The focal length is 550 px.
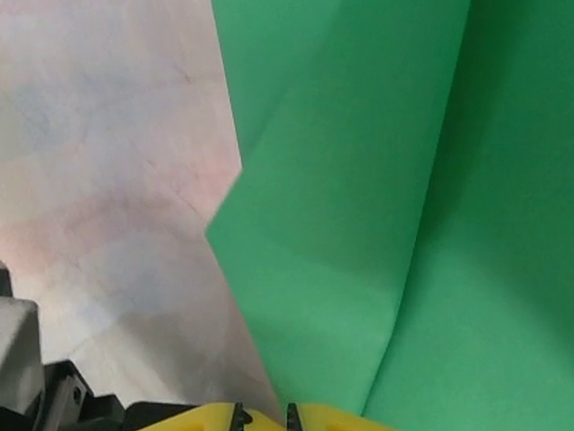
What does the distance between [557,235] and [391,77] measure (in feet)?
0.13

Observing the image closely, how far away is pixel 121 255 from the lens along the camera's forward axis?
22.4 cm

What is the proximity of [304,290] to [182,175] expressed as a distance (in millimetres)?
63

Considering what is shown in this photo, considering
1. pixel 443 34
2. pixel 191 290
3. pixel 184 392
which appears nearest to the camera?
pixel 443 34

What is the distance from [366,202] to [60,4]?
140 mm

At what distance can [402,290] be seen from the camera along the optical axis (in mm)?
123

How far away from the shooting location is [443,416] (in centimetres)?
12.7

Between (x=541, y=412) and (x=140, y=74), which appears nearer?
(x=541, y=412)

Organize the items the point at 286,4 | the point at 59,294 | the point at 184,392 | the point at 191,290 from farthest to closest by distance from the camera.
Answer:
the point at 59,294 → the point at 184,392 → the point at 191,290 → the point at 286,4

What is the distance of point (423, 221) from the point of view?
0.372 ft

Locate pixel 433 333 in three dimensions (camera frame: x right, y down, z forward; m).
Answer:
(0.032, 0.026, 0.121)

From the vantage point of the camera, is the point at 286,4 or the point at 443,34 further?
the point at 286,4

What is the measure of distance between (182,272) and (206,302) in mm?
14

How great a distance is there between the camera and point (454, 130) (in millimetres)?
102

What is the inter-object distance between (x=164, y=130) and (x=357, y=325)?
0.09m

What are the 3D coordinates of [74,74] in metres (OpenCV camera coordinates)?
(-0.078, -0.052, 0.199)

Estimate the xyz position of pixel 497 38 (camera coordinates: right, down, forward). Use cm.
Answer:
(3.4, -2.9, 9.1)

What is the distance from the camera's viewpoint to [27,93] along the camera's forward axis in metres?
0.24

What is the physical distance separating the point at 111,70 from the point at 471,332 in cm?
13.6

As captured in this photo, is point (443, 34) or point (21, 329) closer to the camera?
point (443, 34)

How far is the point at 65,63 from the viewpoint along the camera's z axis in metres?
0.20

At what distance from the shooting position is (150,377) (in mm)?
247

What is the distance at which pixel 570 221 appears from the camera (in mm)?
93
